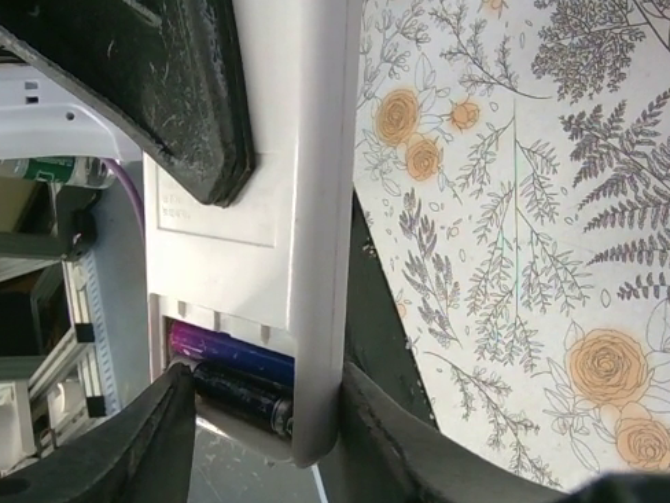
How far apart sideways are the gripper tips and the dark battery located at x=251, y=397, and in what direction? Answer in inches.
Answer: left 0.1 in
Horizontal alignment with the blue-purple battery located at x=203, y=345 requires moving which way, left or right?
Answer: left
